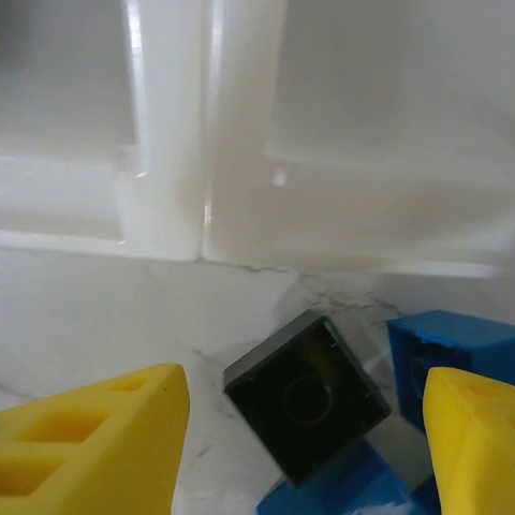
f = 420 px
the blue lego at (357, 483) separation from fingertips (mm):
32
